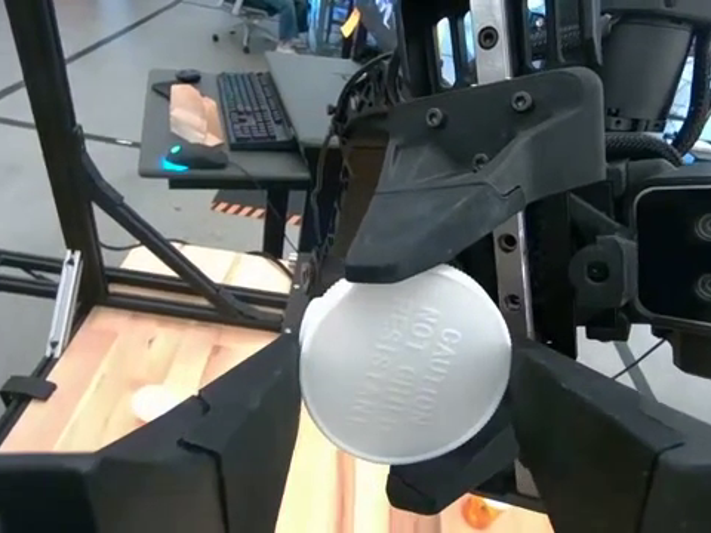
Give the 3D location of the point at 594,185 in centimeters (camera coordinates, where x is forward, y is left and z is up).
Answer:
(14.6, -7.4, 2.5)

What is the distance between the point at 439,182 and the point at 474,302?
39 mm

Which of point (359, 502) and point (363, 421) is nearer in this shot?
point (363, 421)

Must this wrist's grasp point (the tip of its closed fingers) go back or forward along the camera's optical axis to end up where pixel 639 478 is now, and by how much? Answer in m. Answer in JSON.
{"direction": "back", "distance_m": 0.048}

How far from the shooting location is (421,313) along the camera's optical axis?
9.7 cm

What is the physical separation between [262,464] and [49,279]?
836 mm

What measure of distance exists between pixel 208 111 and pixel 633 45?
998 mm

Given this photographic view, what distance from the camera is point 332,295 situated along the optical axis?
9.9 centimetres

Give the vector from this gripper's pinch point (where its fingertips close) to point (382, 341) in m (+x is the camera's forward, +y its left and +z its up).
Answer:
(-0.012, 0.007, 0.004)

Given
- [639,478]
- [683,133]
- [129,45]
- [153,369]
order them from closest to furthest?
[639,478], [683,133], [153,369], [129,45]

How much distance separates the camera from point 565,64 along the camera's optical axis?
0.14m

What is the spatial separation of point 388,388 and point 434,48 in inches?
4.43

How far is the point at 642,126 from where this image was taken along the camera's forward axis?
0.19m

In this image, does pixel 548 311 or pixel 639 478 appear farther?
pixel 548 311

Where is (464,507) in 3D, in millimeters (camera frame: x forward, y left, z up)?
(556, -129, -284)

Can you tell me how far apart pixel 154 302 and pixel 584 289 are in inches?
28.74

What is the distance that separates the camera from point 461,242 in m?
0.10

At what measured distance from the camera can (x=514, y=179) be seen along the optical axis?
4.66 inches

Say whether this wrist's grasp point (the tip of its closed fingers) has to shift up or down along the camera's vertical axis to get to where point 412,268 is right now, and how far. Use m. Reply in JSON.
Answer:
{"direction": "up", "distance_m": 0.019}

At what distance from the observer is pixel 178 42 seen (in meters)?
3.99

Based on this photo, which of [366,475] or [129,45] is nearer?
[366,475]

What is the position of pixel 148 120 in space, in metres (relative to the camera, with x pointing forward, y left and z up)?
(1.132, 0.488, 0.345)

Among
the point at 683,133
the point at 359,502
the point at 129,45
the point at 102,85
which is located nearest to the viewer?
the point at 683,133

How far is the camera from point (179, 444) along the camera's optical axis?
59 mm

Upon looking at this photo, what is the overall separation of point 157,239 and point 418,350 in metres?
0.66

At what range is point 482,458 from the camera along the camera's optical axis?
0.387 feet

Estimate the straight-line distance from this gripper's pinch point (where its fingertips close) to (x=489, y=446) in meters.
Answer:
0.04
